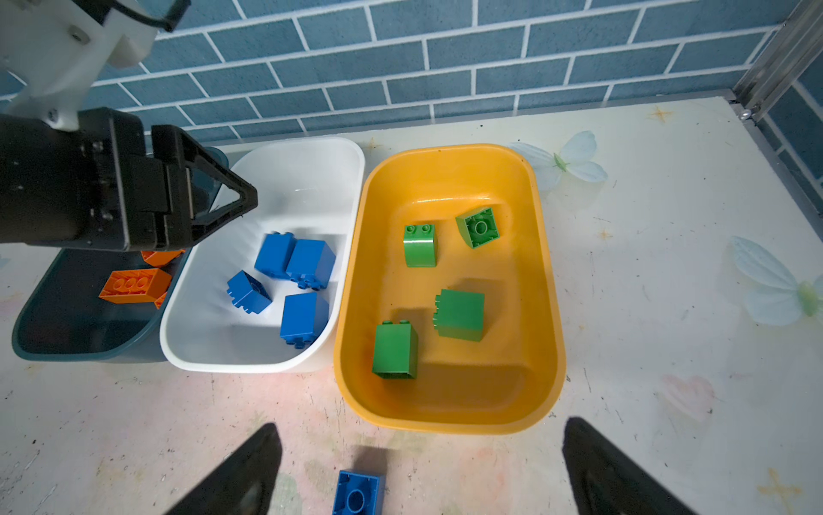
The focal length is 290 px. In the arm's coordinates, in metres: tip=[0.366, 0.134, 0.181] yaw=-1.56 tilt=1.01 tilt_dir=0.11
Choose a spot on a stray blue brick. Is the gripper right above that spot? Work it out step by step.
Stray blue brick: at (355, 490)
Going straight down, the gripper lands at: (449, 446)
Offset right in the image ≈ -0.070 m
Offset up in the image ≈ -0.026 m
Image right, in the arm's axes = (cos(yaw), sin(yaw)) = (cos(-1.56), sin(-1.56)) = (0.011, -1.000)
Image up, in the arm's axes = (-sin(yaw), cos(yaw)) = (1.000, 0.011)
Move = offset right * image right + offset up * image up = -0.070 * (0.011, -1.000) + (-0.026) * (1.000, 0.011) = (-0.027, 0.070) m
Target = tip + move = (0.366, 0.134) + (-0.027, 0.070) = (0.339, 0.204) m
Distance to move = sqrt((-0.027)^2 + 0.070^2) = 0.075 m
Lined up (within 0.02 m)? 0.075 >= 0.02, so no
